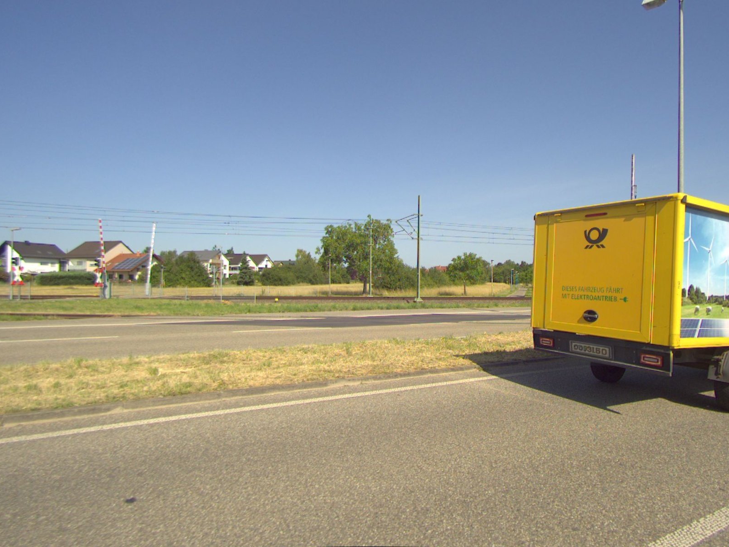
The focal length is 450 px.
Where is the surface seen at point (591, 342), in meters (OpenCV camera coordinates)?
(2.02, 0.59, 3.95)

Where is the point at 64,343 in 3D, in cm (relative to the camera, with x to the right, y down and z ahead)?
(-665, 148, 1005)

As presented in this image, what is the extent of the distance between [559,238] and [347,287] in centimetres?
5605

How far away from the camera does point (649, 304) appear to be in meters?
4.28

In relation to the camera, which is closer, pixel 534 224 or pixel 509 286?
pixel 534 224

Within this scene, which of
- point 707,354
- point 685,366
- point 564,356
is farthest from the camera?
point 707,354

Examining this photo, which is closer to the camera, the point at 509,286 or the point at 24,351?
the point at 509,286

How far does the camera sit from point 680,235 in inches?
177

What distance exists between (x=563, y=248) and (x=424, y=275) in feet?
245

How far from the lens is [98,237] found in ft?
105

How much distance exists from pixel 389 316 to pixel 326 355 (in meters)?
9.31

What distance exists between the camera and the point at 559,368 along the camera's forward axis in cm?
414

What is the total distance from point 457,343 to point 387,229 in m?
43.6

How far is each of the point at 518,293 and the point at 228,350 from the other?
19.1ft

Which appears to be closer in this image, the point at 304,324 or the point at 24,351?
the point at 24,351

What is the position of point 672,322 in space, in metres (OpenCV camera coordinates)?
(3.13, 0.48, 4.50)

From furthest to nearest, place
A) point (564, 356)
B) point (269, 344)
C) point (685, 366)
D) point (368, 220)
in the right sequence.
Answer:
1. point (368, 220)
2. point (269, 344)
3. point (685, 366)
4. point (564, 356)

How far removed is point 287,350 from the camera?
8.56 metres

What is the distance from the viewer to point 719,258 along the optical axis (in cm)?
479

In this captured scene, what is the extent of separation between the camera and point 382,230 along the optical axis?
53.5 metres

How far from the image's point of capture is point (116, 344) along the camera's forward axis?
9.97 m

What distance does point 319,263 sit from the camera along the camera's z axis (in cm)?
5514

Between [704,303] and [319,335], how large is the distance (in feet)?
28.7
